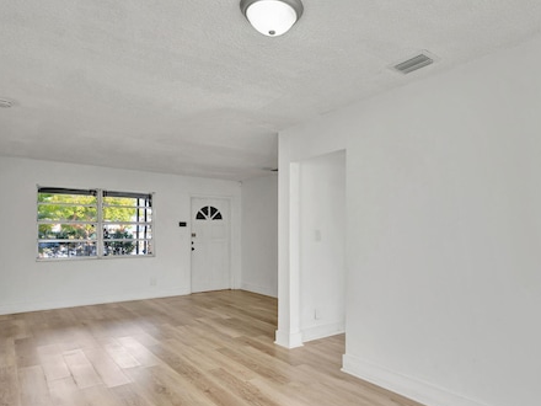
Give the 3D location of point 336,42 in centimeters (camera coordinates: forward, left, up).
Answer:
(227, -40, 96)

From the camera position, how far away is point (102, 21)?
2174 millimetres

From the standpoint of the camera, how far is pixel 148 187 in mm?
7244

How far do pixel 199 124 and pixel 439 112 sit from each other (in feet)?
8.10

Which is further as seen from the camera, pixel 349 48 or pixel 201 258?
pixel 201 258

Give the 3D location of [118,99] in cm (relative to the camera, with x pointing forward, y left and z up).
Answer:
(340, 127, 87)

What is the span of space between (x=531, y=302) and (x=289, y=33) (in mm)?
2111

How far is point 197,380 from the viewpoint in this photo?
3.17 m

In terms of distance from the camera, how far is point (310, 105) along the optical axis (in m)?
3.40

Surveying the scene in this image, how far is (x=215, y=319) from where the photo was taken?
17.8ft

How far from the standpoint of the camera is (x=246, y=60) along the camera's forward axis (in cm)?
258

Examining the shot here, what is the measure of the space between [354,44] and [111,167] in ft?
18.5

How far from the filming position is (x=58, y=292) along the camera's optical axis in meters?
6.38

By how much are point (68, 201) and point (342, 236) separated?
15.5ft

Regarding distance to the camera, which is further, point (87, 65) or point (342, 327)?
point (342, 327)

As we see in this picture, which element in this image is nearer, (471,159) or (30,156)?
(471,159)

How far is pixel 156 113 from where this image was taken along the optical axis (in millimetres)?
3790

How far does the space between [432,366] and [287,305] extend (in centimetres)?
182

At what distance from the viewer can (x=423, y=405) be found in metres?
2.54

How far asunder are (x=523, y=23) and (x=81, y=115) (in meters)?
3.72

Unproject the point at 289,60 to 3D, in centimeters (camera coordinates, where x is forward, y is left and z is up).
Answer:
(255, -14, 94)

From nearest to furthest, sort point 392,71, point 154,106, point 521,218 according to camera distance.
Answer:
point 521,218, point 392,71, point 154,106

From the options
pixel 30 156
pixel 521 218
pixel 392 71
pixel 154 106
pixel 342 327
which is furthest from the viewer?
pixel 30 156
